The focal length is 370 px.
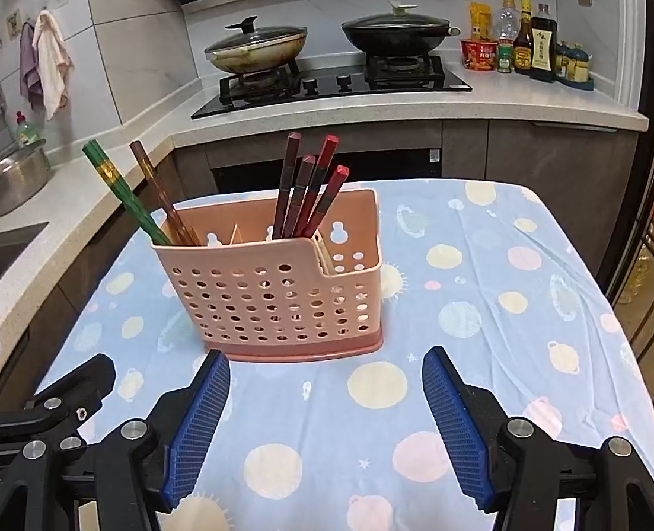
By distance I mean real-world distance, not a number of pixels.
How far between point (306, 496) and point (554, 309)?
0.317 metres

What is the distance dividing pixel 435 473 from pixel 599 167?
3.256 feet

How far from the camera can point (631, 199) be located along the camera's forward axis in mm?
857

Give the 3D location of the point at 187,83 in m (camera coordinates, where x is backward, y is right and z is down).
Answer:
(-1.180, -0.518, -0.676)

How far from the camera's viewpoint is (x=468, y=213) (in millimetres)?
505

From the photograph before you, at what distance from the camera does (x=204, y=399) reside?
9.3cm

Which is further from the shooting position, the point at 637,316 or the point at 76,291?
the point at 637,316

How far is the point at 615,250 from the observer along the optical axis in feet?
3.242

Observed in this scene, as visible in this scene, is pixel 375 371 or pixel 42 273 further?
pixel 42 273

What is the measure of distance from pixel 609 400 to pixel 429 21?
99.5cm

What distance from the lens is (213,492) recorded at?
0.825 ft

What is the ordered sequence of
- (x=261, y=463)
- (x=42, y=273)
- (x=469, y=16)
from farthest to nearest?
1. (x=469, y=16)
2. (x=42, y=273)
3. (x=261, y=463)

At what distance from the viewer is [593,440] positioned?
0.233m

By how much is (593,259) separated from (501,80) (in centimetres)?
67.7

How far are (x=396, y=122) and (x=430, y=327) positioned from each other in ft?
1.961

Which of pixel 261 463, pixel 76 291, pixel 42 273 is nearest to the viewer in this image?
pixel 261 463

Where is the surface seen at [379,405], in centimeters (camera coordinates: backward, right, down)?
(-30.3, 4.5, 12.2)

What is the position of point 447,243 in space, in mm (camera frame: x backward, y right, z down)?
(-459, 156, -28)

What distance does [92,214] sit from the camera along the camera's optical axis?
0.560 metres

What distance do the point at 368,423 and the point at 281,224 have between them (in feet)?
0.591

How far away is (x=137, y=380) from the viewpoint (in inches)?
13.52

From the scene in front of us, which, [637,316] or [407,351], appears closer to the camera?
[407,351]

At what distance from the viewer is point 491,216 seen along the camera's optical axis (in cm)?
49.6
